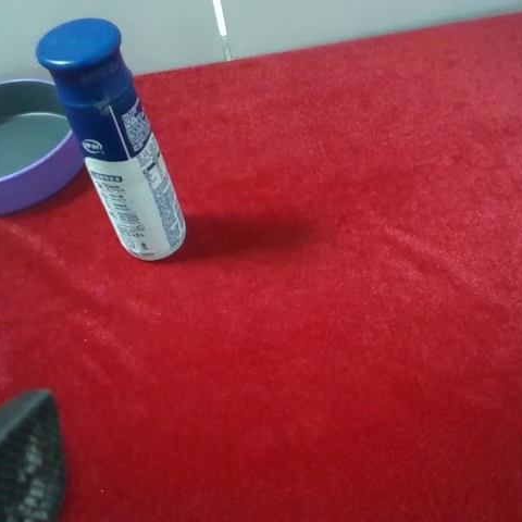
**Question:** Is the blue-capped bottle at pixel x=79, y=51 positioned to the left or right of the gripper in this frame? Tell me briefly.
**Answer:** Left, that's it.

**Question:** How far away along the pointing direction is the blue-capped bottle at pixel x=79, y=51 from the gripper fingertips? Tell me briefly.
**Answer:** 29 cm or so.

